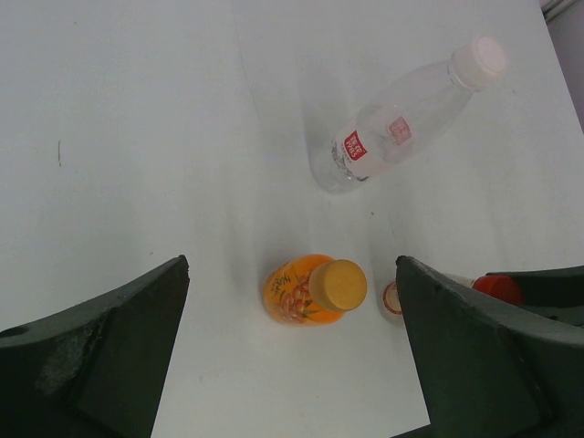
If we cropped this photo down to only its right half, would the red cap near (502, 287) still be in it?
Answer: Yes.
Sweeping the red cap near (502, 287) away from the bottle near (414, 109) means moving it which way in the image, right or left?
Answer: Right.
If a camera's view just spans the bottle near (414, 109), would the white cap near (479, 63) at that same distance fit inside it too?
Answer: Yes.
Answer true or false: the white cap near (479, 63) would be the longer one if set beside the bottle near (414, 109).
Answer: False.
